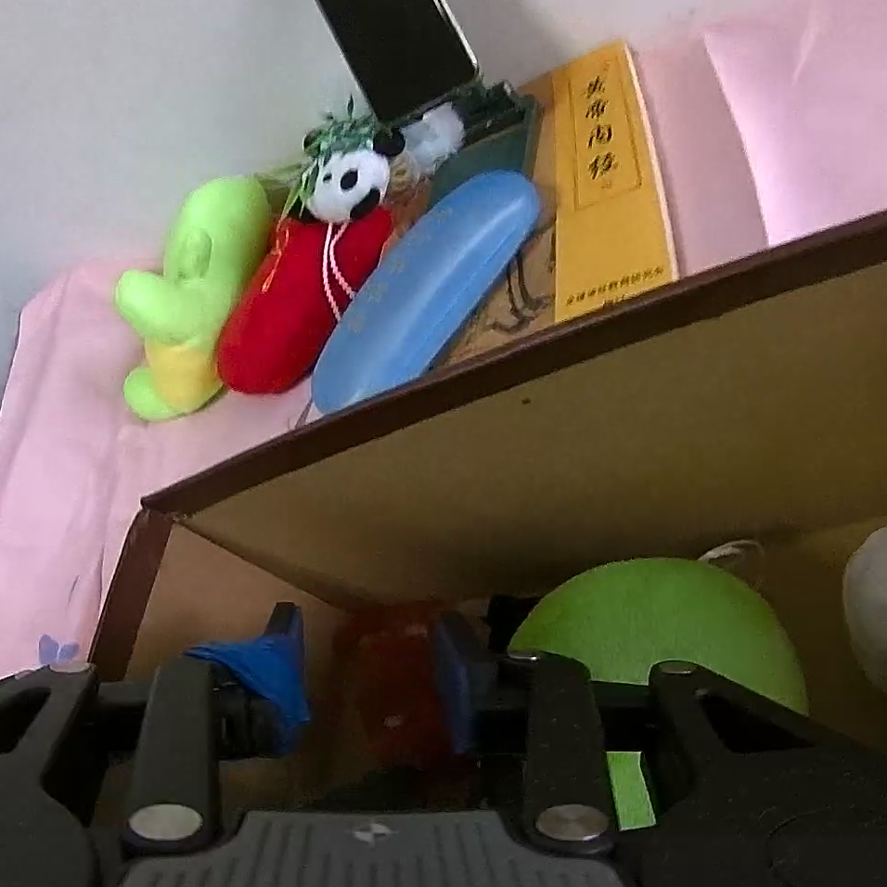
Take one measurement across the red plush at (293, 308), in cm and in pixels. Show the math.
Physical size ≈ 11.5 cm
Opposite edges: (250, 392), (336, 226)
Apparent size = √((336 - 250)² + (392 - 226)²) = 187 px
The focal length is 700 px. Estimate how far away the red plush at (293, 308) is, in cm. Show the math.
Distance from the camera = focal length × physical size / apparent size = 700 × 11.5 / 187 = 43.0 cm
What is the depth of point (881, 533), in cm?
13.0
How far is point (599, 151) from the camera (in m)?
0.320
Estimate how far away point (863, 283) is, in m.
0.103
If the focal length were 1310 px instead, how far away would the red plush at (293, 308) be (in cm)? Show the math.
Distance from the camera = focal length × physical size / apparent size = 1310 × 11.5 / 187 = 80.6 cm
